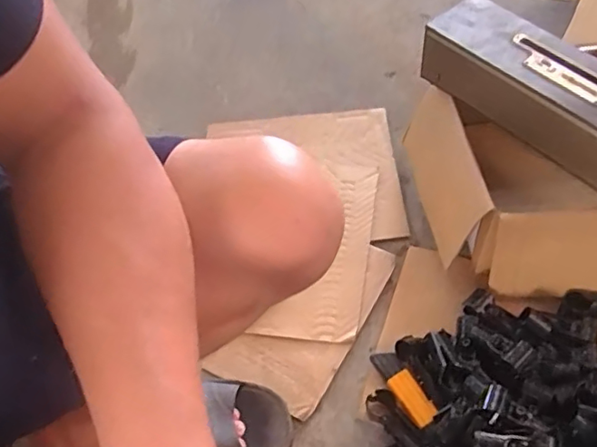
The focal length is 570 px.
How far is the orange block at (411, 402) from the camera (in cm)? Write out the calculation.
Opposite edges: (394, 374), (430, 424)
True size ~ 7.1 cm
Size in the image = sqrt((430 - 394)**2 + (424 - 374)**2) = 62 px
Depth = focal length * true size / size in the image = 570 * 7.1 / 62 = 65.3 cm
